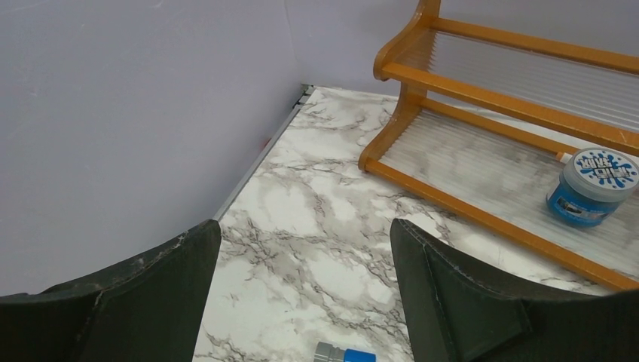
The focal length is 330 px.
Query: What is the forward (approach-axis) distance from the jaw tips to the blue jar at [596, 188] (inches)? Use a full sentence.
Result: Along the gripper's pointing direction, the blue jar at [596, 188] lies ahead of the fingertips by 5.2 inches.
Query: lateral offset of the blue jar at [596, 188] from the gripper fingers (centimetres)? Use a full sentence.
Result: To line the gripper up with the blue jar at [596, 188], it needs to move 29.6 centimetres right.
